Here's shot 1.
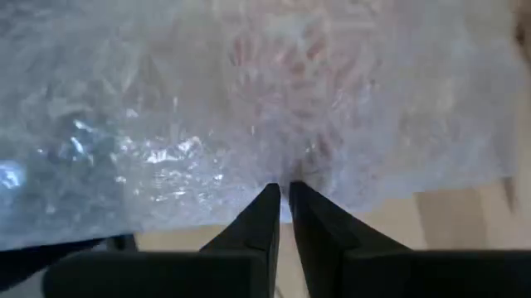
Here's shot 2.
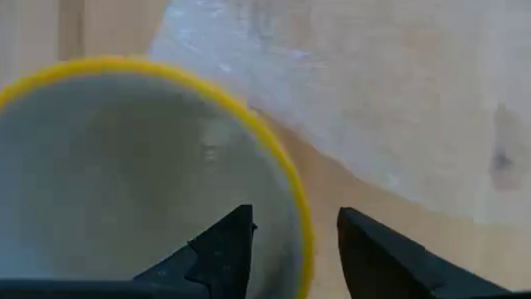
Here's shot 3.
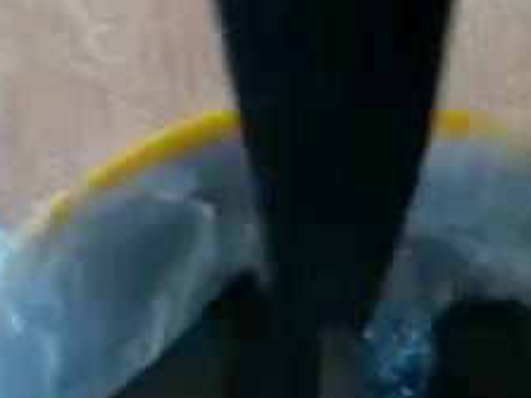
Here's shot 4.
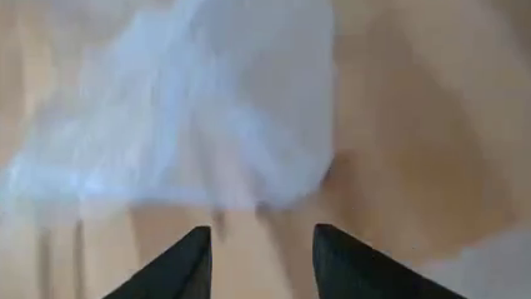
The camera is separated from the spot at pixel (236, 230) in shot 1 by 2.6 inches.
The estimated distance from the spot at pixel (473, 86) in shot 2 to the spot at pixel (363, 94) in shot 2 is 2.2 inches.
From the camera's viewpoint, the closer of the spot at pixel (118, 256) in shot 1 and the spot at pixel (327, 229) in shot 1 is the spot at pixel (118, 256) in shot 1.
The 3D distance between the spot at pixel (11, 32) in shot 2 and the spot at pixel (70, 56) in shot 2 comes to 1.6 inches.
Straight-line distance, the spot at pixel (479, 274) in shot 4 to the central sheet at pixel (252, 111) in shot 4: 6.6 inches.
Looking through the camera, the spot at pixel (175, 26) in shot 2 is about 7.1 inches away.
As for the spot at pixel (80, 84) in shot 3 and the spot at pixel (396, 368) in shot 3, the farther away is the spot at pixel (80, 84) in shot 3.
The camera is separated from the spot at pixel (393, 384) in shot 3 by 3.4 inches.
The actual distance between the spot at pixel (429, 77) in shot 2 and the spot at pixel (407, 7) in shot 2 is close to 1.5 inches.
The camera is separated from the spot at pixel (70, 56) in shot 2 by 7.6 inches.
